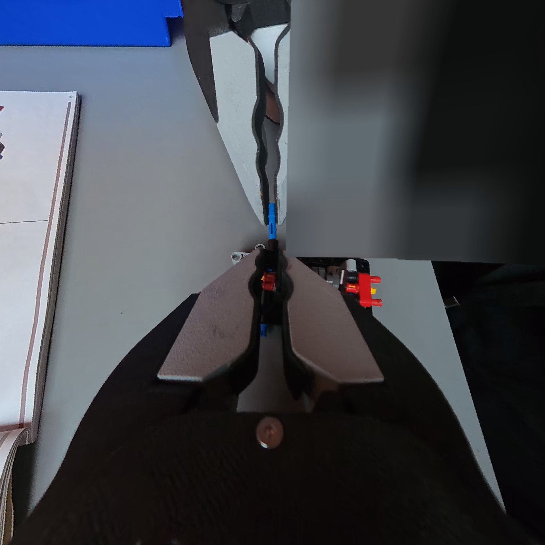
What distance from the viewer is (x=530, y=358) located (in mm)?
160

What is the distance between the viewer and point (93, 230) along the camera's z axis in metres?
0.172

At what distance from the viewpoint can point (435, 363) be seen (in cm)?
16.9

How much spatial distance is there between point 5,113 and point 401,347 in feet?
1.077

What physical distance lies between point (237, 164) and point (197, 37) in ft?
0.219

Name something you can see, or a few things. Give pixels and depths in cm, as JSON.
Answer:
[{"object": "blue pin", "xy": [271, 219], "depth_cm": 14.4}, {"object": "blue bin", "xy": [85, 22], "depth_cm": 21.4}, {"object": "lego build", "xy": [358, 283], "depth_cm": 15.3}, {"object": "booklet", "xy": [35, 236], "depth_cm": 16.1}]

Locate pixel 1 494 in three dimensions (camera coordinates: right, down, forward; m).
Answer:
(-0.129, 0.106, 0.109)

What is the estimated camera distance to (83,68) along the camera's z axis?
22.1cm

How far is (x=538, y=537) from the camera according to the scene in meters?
0.200

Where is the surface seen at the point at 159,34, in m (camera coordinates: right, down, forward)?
(-0.114, -0.242, 0.233)

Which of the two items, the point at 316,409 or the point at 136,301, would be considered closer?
the point at 316,409

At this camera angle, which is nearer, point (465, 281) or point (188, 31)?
point (188, 31)

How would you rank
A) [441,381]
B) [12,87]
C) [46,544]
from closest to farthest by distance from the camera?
[46,544], [441,381], [12,87]

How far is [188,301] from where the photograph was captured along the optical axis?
91mm

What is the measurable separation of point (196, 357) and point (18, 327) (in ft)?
0.501

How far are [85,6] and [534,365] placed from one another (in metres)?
0.461

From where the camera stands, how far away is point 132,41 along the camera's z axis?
0.234 meters

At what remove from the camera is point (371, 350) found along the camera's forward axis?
0.072m
